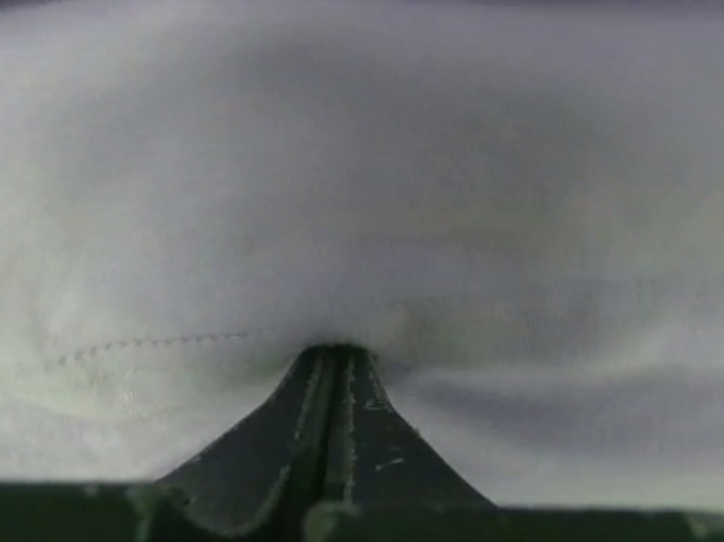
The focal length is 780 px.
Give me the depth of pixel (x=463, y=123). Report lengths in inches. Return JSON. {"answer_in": 5.1}
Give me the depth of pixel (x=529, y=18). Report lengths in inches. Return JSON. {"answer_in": 4.9}
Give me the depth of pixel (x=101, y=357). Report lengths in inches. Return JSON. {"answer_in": 5.9}
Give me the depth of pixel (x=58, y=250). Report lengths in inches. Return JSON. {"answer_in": 5.5}
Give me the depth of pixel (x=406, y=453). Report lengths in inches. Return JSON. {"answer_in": 3.6}
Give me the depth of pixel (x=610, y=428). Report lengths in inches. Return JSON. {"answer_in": 6.5}
